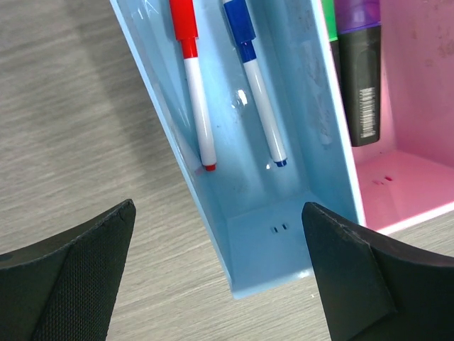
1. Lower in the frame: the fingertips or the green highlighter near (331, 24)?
the fingertips
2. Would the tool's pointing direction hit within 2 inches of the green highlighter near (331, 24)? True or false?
false
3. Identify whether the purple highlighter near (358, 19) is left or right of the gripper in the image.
right
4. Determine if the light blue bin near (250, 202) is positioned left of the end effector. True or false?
false
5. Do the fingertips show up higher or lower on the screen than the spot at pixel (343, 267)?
higher
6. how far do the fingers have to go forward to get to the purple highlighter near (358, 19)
9.0 centimeters
